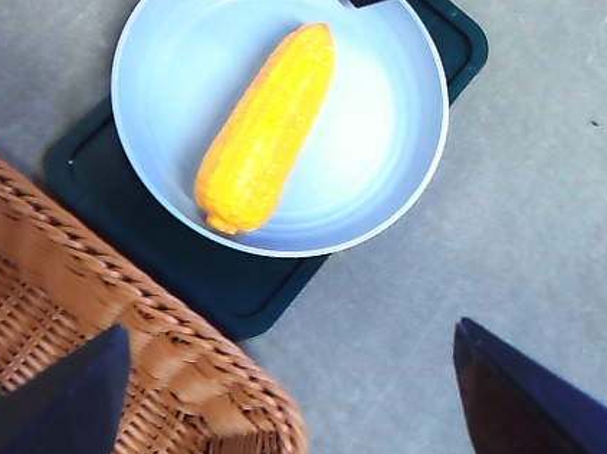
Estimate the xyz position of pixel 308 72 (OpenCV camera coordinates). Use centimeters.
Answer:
(0.3, -9.3, 38.7)

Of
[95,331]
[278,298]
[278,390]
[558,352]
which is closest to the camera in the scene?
[278,390]

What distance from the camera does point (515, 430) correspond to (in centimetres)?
9.7

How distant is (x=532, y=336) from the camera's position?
411 millimetres

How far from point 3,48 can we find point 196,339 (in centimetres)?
22.6

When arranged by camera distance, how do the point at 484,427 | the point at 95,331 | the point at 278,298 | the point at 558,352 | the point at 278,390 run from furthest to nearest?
the point at 558,352, the point at 278,298, the point at 95,331, the point at 278,390, the point at 484,427

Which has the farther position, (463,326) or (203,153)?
(203,153)

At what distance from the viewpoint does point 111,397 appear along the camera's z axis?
0.11 m

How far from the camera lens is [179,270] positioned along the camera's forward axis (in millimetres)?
379

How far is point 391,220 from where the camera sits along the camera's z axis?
1.262 feet

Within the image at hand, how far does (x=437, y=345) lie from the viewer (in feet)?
1.31

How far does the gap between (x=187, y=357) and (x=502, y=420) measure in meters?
0.24

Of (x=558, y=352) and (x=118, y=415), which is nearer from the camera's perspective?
(x=118, y=415)

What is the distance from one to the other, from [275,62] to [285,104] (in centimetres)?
3.3

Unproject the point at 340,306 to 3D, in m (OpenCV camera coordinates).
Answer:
(0.022, 0.048, 0.395)

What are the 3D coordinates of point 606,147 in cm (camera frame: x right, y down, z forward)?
(20.8, -5.5, 45.1)

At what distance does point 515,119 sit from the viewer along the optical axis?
44.4 centimetres

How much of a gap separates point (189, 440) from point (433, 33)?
11.91 inches

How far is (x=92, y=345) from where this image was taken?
0.11m

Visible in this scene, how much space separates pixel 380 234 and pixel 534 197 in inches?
4.31

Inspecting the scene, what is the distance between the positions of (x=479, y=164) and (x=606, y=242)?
9.7cm

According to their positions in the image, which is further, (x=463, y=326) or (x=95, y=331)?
(x=95, y=331)

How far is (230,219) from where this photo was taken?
1.181 feet
